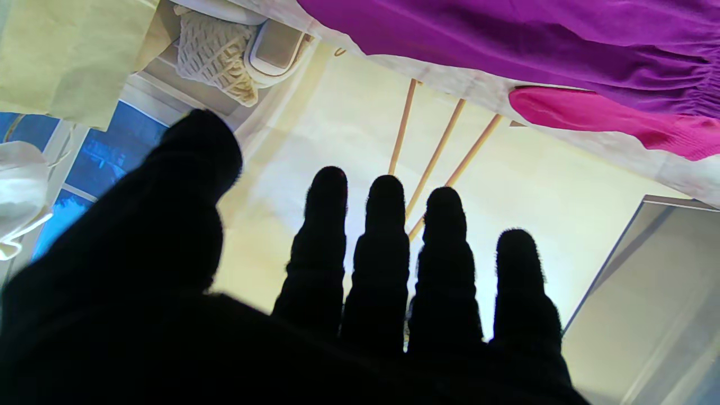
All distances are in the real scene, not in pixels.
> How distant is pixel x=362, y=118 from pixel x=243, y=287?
38.8cm
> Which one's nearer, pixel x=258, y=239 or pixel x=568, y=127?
pixel x=568, y=127
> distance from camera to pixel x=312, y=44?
62.8cm
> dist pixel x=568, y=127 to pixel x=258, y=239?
51.3cm
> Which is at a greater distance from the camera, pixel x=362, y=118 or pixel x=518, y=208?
pixel x=362, y=118
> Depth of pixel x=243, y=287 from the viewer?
57.1cm
